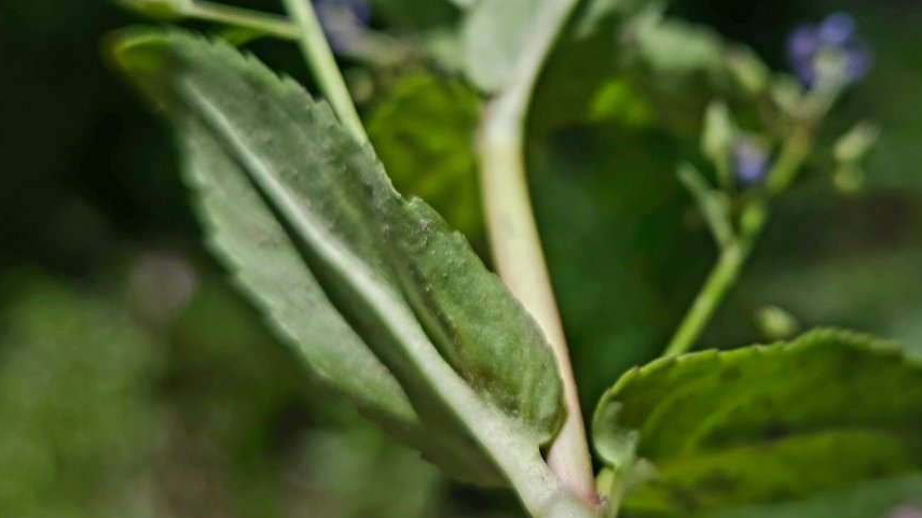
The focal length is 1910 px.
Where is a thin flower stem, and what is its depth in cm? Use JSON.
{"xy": [296, 2], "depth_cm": 12.8}
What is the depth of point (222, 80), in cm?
11.6
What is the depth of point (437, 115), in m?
0.133
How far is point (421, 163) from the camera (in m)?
0.136
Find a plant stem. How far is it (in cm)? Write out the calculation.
Location: (528, 268)
Edges: (494, 102), (587, 501)
Size in pixels = sqrt((587 - 494)**2 + (501 - 102)**2) = 410 px
Actual size ~ 2.6 cm
Distance from the camera = focal length * actual size / size in pixels = 1910 * 2.6 / 410 = 12.1 cm
